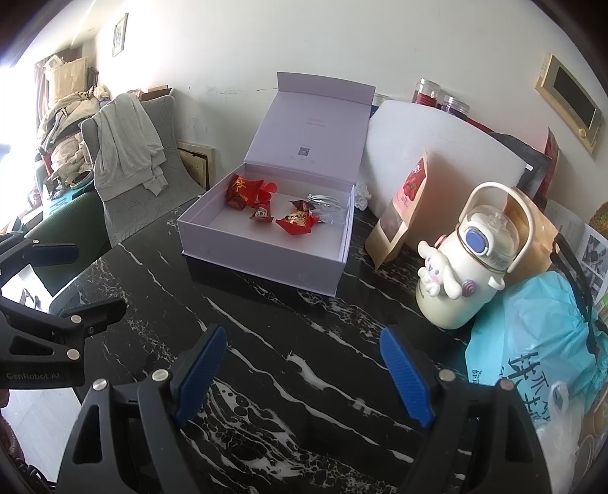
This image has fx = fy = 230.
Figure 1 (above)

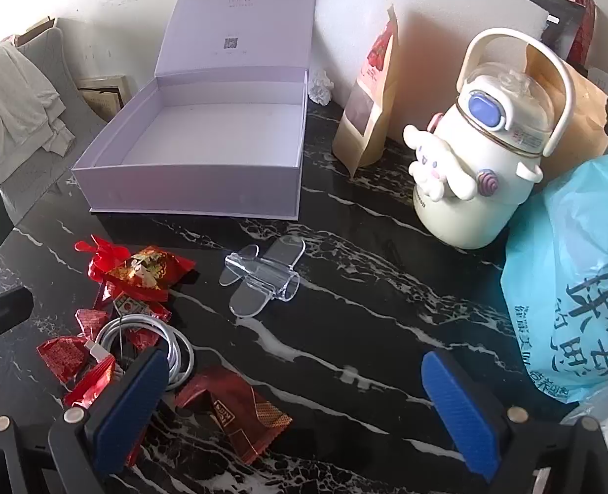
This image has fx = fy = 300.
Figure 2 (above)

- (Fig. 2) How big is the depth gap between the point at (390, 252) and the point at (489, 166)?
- 7.3 centimetres
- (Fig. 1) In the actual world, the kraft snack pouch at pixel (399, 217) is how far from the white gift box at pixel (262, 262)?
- 18.8 centimetres
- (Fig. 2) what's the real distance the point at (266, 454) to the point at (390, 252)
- 18.7 centimetres
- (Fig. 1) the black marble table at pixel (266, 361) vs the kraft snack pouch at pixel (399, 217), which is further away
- the kraft snack pouch
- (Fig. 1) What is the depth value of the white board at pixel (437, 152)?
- 29.8 centimetres
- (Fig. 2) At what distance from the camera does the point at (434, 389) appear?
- 8.9 centimetres
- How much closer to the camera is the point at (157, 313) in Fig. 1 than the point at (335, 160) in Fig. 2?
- 8.7 centimetres
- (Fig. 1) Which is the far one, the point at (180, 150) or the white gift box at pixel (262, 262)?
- the point at (180, 150)
